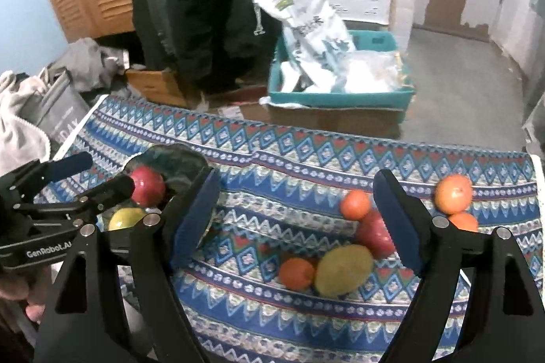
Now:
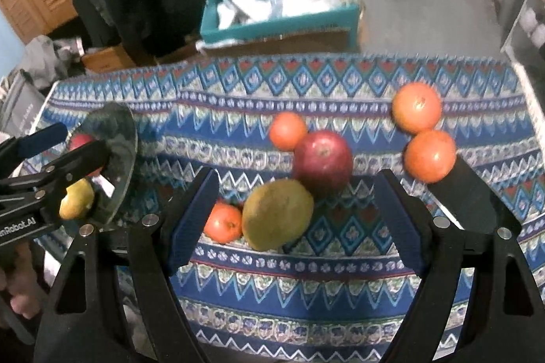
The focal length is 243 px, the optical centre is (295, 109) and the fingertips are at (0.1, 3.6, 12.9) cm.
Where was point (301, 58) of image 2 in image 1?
[368, 140]
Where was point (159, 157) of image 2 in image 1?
[235, 209]
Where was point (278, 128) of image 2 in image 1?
[348, 202]
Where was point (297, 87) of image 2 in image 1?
[362, 166]
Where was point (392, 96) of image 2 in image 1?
[435, 183]
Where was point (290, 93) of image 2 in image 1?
[356, 170]
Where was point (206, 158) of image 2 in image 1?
[282, 218]
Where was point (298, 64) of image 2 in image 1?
[365, 145]
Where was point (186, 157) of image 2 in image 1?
[263, 214]
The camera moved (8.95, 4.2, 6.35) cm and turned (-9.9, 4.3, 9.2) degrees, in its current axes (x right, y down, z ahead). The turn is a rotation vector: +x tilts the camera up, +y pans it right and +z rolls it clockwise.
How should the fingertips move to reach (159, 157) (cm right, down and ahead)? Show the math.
Same point in image 1: (235, 209)
Lens distortion: too large to triangulate
Estimated depth: about 28.8 cm
Right of the camera: about -18.4 cm
Down from the camera: about 6.5 cm
Offset = (right, down, depth) - fingertips = (-18.4, 6.5, 28.8) - (0.1, 3.6, 12.9) = (-18.5, 2.9, 15.9) cm
Between the fingers? no
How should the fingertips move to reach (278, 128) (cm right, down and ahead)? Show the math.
Same point in image 1: (348, 202)
Lens distortion: too large to triangulate
Estimated depth: about 28.2 cm
Right of the camera = (x - centre x) * depth / focal length = (278 - 295) * 28.2 / 243 = -2.0 cm
Down from the camera = (y - centre y) * depth / focal length = (128 - 109) * 28.2 / 243 = 2.2 cm
Offset = (right, down, depth) - fingertips = (-2.0, 2.2, 28.2) - (0.1, 3.6, 12.9) = (-2.1, -1.4, 15.3) cm
Between the fingers? no
